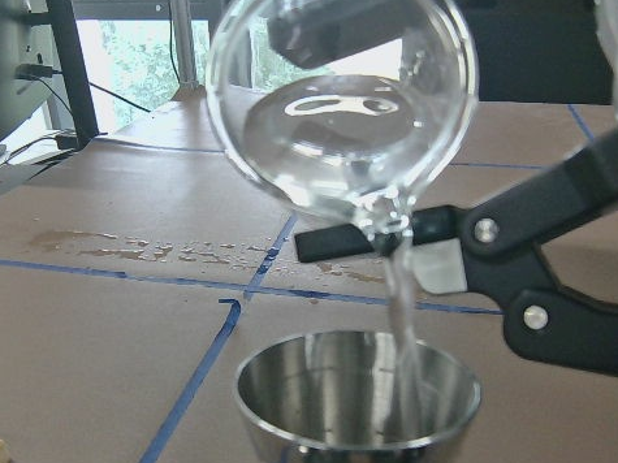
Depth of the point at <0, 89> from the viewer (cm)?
91.6

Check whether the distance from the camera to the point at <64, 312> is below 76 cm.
yep

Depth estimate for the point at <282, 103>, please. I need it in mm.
129

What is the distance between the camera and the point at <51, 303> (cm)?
55.2

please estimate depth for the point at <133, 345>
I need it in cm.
49.2

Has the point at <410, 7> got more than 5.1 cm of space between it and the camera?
yep

